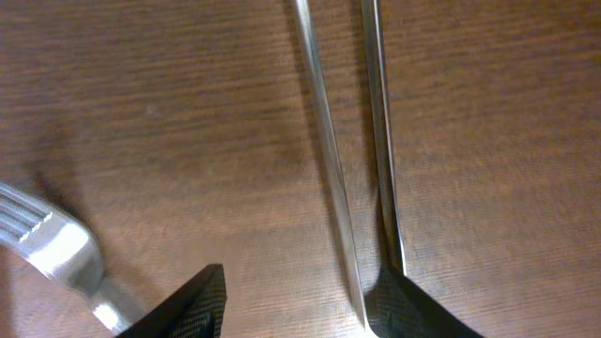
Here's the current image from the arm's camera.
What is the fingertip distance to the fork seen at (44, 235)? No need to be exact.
roughly 12 centimeters
